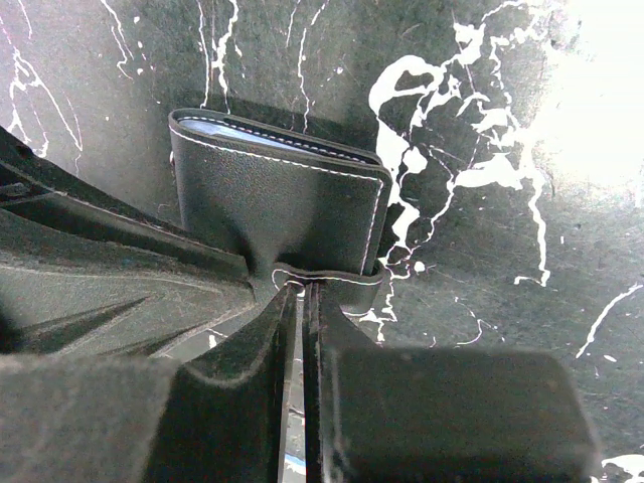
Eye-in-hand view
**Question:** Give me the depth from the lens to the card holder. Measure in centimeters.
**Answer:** ~13.0 centimetres.

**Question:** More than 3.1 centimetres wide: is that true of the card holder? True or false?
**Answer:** True.

